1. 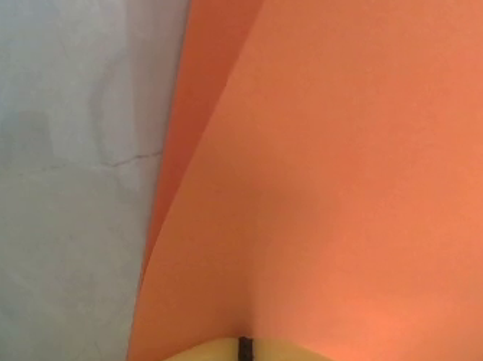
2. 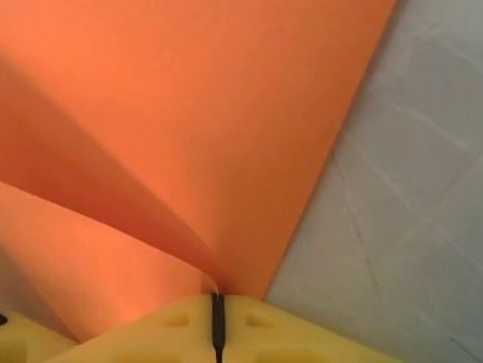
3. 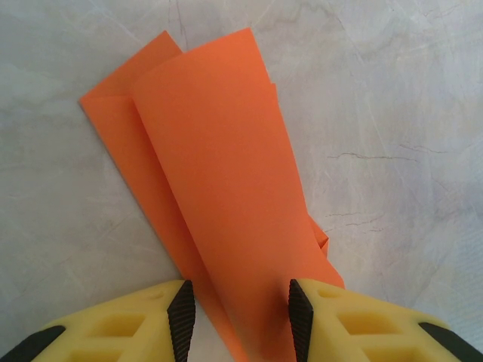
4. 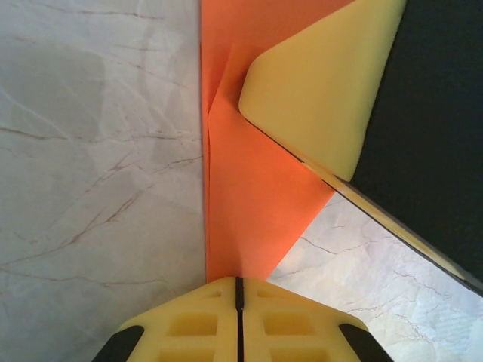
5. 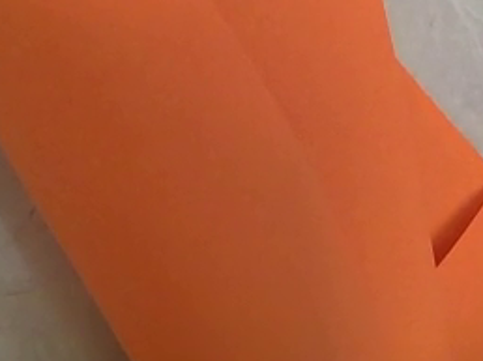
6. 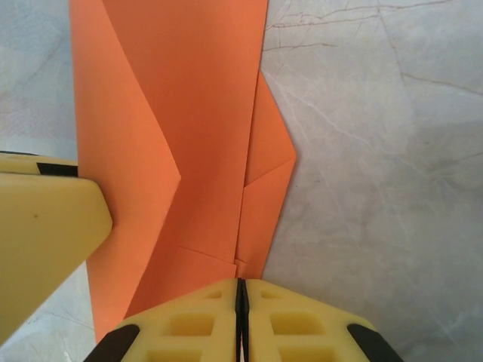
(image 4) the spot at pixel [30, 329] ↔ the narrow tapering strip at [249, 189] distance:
62 mm
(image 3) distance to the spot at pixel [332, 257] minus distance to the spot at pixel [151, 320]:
66 mm
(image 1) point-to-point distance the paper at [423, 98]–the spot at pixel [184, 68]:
45 mm
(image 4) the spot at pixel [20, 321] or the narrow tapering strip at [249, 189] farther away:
The narrow tapering strip at [249, 189]
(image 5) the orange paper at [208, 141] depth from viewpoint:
80 mm
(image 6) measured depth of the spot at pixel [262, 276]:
92 mm
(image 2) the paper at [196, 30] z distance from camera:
69 mm
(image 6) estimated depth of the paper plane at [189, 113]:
78 mm
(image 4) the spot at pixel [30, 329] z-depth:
64 mm
